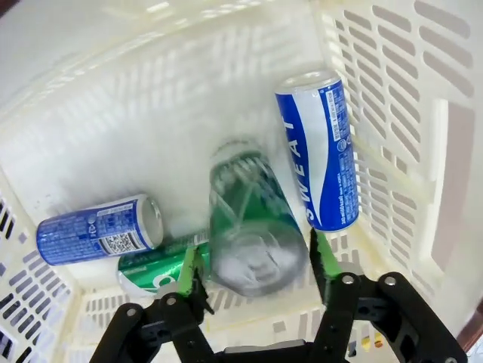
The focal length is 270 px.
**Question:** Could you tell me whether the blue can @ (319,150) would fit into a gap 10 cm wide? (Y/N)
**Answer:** Y

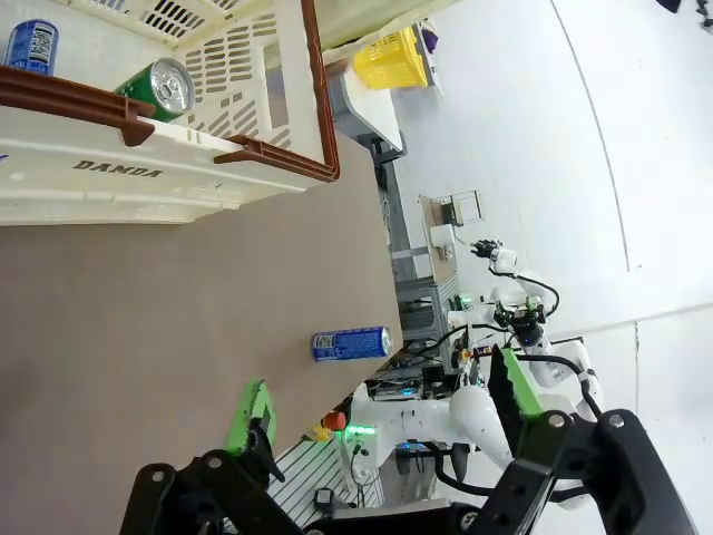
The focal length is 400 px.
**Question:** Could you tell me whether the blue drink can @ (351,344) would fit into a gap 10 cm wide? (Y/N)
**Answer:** Y

